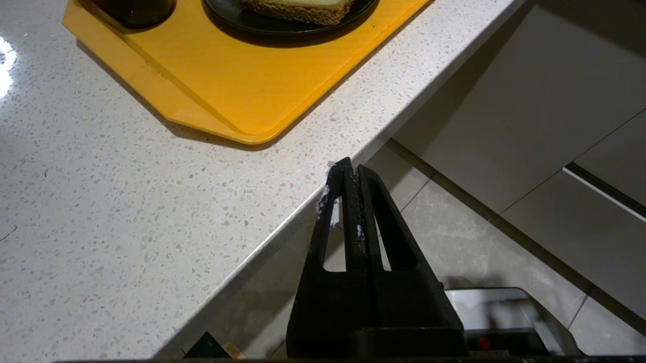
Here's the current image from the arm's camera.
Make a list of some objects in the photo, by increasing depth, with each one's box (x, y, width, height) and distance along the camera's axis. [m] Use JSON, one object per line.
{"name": "orange tray", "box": [63, 0, 366, 144], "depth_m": 0.314}
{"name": "black plate", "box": [203, 0, 174, 35], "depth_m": 0.320}
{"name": "white drawer cabinet", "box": [575, 110, 71, 96], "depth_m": 0.633}
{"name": "white drawer cabinet", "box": [394, 1, 252, 212], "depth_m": 0.719}
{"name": "white drawer cabinet", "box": [501, 171, 145, 147], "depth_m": 0.799}

